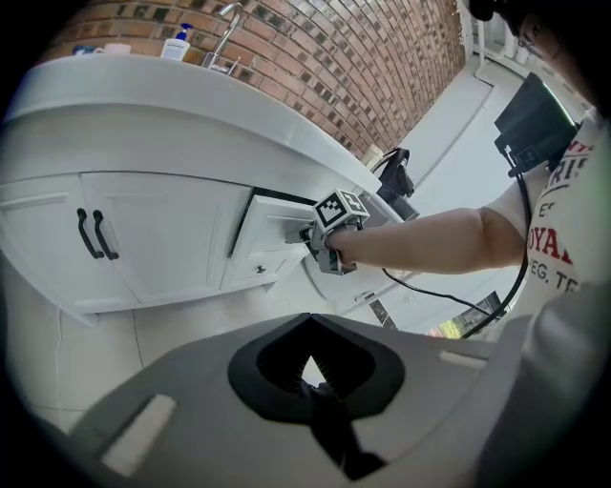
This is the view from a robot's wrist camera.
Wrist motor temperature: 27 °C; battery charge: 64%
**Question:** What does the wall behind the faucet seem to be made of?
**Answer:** Brick, or brick-look tile

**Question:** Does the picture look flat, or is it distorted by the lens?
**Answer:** It is strongly distorted by a fisheye lens, with dark corners around the view.

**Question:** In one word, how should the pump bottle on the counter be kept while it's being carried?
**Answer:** Upright

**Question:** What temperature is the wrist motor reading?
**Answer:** 27 °C

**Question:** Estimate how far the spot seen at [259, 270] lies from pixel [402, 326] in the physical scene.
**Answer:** Estimated: 148.0 cm.

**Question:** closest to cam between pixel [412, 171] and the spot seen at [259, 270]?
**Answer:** Should be the spot seen at [259, 270].

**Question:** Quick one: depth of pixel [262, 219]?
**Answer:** About 33.1 cm.

